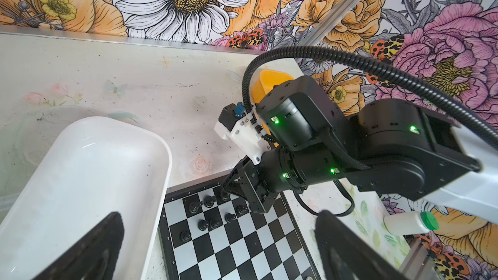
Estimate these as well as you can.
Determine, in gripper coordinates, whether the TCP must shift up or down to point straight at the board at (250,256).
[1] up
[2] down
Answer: [2]
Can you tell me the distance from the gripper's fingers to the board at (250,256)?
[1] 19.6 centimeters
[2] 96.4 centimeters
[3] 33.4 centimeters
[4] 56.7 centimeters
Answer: [3]
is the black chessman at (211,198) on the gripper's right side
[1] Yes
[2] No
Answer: [2]
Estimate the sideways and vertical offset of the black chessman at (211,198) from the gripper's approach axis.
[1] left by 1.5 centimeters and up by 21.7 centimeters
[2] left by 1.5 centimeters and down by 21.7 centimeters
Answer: [2]
